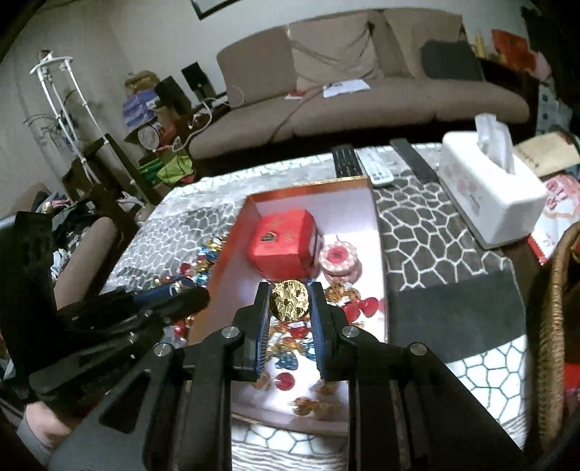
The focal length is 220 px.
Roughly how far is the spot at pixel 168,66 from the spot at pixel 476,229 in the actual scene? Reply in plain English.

The straight-line distance between the spot at pixel 168,66 and the spot at pixel 476,229 is 221.6 cm.

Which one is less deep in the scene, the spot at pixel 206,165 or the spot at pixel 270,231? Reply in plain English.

The nearer to the camera, of the spot at pixel 206,165 and the spot at pixel 270,231, is the spot at pixel 270,231.

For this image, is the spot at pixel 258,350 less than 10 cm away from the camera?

yes

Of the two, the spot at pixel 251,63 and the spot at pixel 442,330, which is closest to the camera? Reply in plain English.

The nearer to the camera, of the spot at pixel 251,63 and the spot at pixel 442,330, is the spot at pixel 442,330.

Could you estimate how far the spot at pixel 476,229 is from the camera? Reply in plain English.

The picture puts the spot at pixel 476,229 at a depth of 22.0 cm.

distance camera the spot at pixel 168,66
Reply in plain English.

Measured from the camera, the spot at pixel 168,66 is 131.3 cm away.

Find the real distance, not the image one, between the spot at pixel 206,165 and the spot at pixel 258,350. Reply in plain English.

The segment joining the spot at pixel 206,165 and the spot at pixel 258,350 has a length of 125.1 cm.

